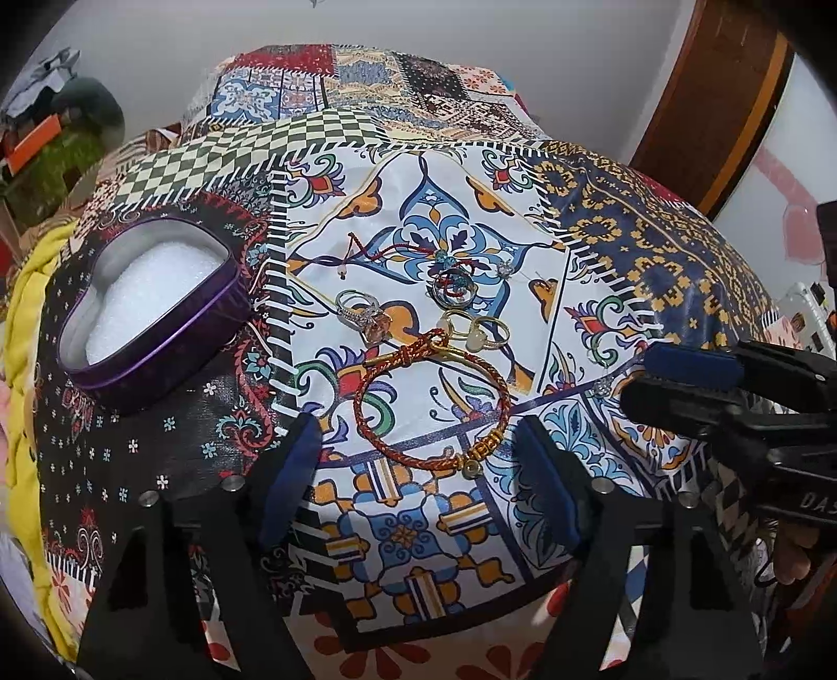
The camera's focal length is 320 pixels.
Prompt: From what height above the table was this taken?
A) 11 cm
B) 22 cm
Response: A) 11 cm

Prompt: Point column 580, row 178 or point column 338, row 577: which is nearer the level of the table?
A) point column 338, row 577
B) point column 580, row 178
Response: A) point column 338, row 577

